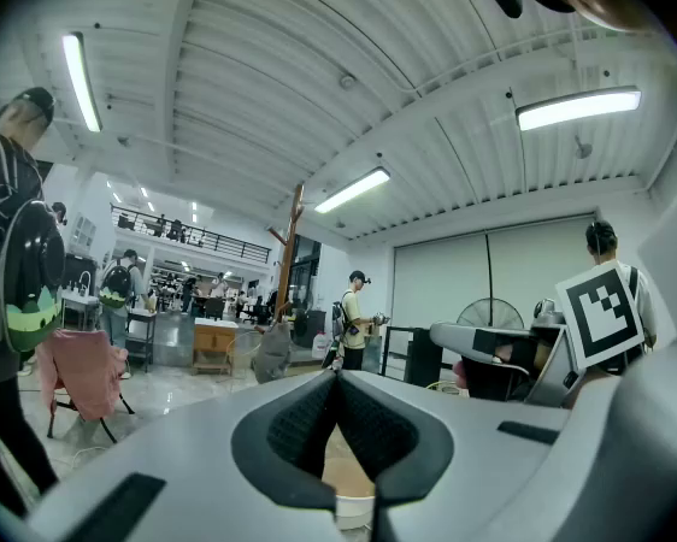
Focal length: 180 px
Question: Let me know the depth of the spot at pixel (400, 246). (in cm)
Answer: Approximately 385.7 cm

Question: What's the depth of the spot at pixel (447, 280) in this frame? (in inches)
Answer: Approximately 119.4 in

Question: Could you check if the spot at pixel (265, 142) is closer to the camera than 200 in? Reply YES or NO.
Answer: YES

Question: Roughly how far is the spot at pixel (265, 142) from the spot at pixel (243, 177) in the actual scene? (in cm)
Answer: Approximately 86.7 cm

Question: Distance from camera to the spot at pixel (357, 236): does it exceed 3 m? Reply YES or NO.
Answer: YES

